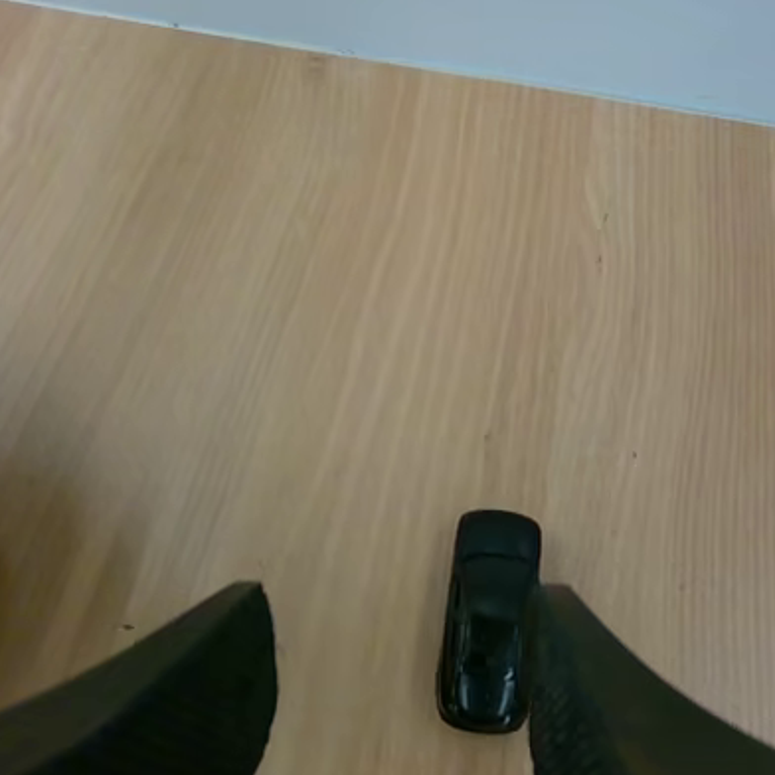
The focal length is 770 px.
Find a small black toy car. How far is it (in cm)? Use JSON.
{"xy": [485, 665], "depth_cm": 21.8}
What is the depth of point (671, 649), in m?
0.24
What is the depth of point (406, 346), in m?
0.29
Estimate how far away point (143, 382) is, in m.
0.27
